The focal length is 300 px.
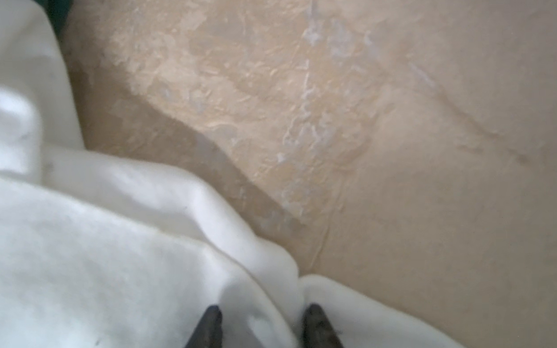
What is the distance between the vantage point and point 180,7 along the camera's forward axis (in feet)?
0.36

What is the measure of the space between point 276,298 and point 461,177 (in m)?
0.07

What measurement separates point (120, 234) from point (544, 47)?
0.14 metres

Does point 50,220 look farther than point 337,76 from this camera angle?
No

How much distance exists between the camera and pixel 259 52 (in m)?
0.11

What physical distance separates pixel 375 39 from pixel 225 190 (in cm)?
7.1

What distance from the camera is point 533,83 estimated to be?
96mm

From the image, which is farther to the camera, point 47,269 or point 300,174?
point 300,174

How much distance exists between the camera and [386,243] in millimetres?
100

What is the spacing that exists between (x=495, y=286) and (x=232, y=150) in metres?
0.09

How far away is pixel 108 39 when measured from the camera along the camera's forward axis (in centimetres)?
11.3

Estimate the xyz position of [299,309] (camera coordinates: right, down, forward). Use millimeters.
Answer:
(6, 38, 93)

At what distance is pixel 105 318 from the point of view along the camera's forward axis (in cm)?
8.1

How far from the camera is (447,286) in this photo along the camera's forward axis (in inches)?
3.86

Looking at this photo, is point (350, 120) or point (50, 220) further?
point (350, 120)

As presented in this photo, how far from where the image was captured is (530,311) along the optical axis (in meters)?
0.10

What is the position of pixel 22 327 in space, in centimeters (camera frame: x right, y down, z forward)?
(-6.6, 3.7, 7.5)

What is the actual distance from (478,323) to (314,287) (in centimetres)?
5.1

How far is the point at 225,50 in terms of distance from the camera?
0.352 feet

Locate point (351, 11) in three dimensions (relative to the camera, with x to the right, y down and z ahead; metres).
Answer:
(0.025, -0.052, 0.102)
